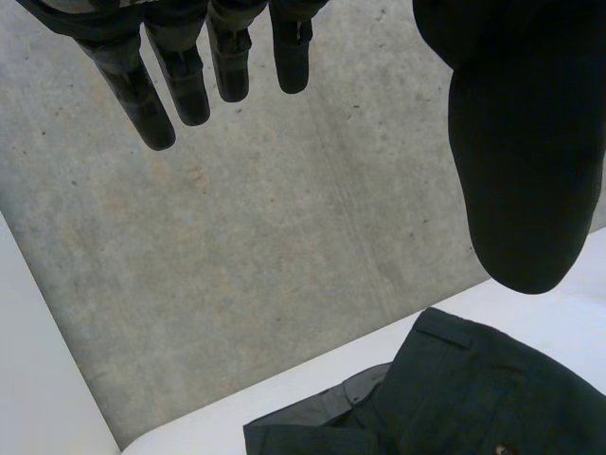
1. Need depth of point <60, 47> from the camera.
0.612m.
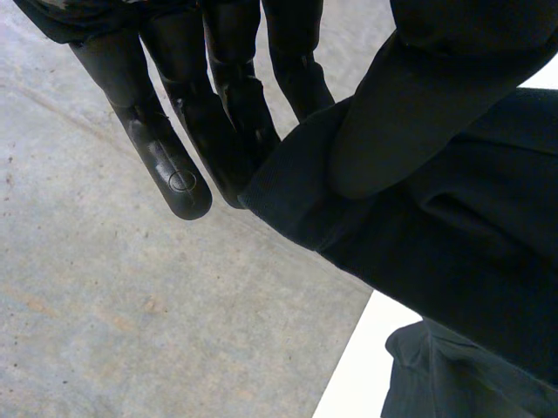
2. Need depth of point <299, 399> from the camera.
0.713m.
